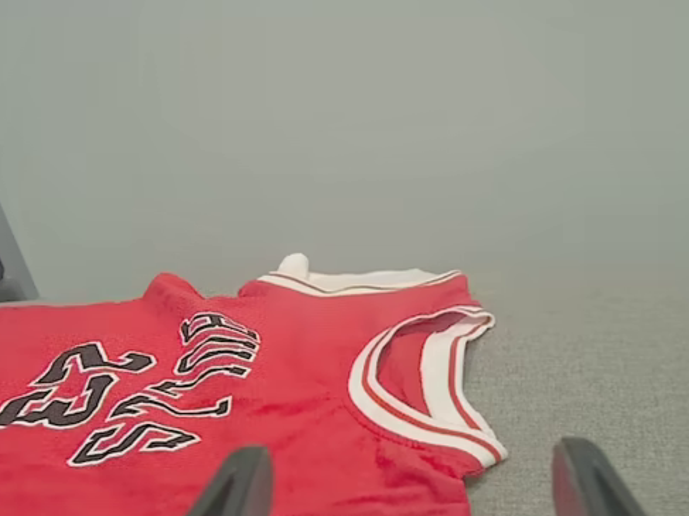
Between the spot at 413,479 and the spot at 497,209, the more distant from the lens is the spot at 497,209.
The segment joining the spot at 413,479 and the spot at 614,212 has a length of 59.2 cm.
Between the spot at 27,358 and the spot at 541,174, the more distant from the lens is the spot at 541,174.
The spot at 478,91 sits 78.6 cm from the camera.
